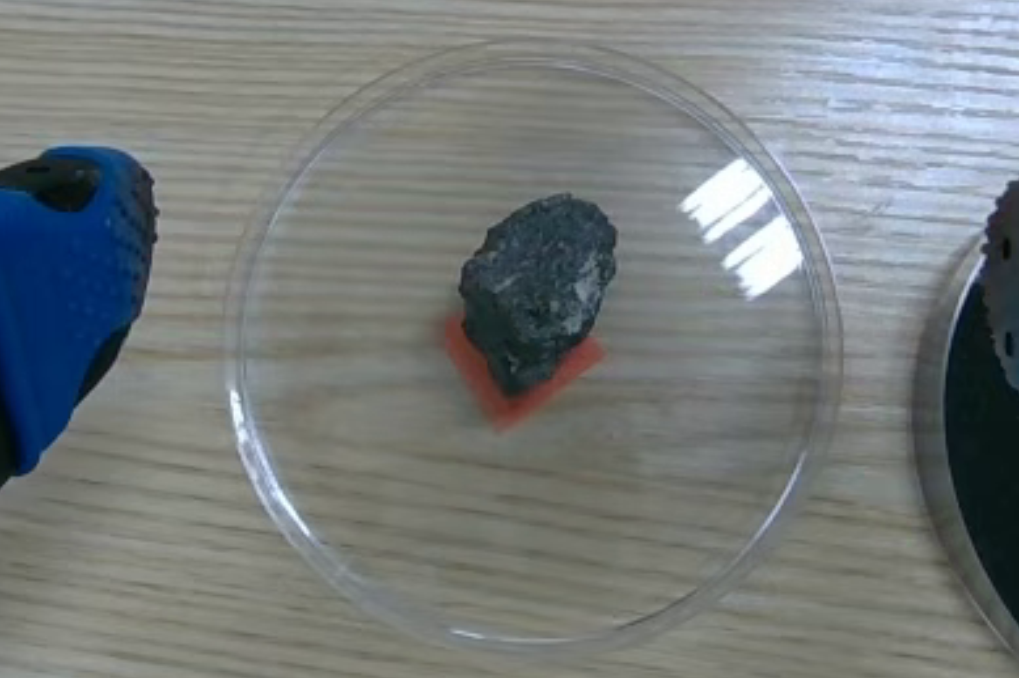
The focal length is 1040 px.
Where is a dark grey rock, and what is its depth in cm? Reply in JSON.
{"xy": [538, 289], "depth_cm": 15.0}
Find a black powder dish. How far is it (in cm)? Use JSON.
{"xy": [941, 459], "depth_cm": 15.4}
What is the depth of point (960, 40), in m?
0.17
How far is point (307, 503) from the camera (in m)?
0.16
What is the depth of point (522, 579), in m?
0.15
